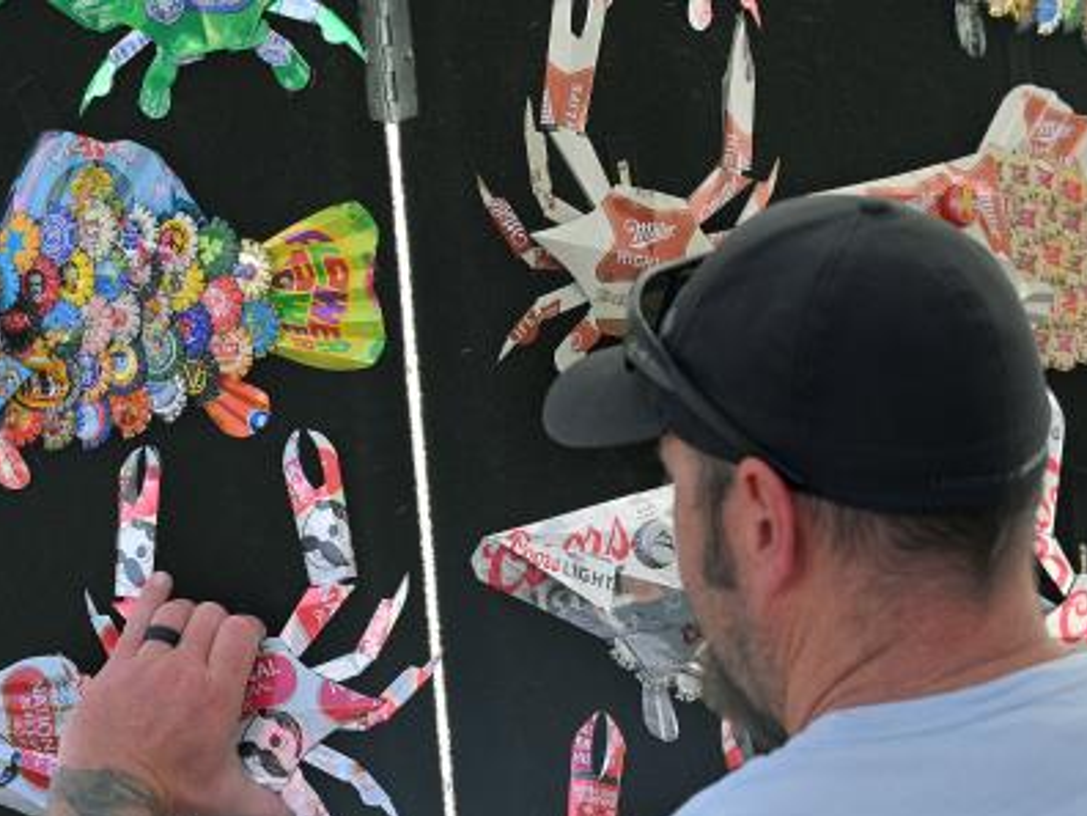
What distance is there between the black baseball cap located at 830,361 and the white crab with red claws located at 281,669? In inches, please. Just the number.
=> 22.3
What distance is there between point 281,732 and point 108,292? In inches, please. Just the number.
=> 13.7
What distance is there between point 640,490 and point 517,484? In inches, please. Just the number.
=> 3.7
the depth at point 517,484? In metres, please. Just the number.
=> 1.858
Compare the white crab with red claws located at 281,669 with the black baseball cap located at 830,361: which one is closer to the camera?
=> black baseball cap
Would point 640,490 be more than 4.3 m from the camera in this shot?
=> no
